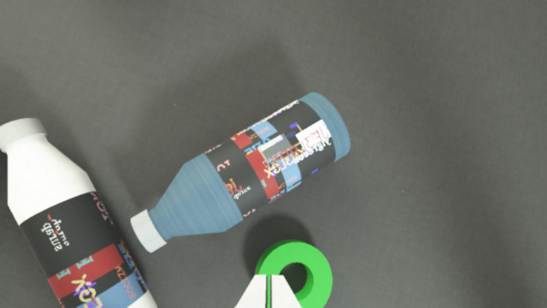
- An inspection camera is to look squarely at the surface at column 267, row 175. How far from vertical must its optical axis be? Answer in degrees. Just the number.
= 19
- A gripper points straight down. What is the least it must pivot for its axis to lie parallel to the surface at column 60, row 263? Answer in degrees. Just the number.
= 75
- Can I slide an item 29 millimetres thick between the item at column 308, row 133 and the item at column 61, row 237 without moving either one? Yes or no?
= no
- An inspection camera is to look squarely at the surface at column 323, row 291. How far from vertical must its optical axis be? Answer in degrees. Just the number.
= 0
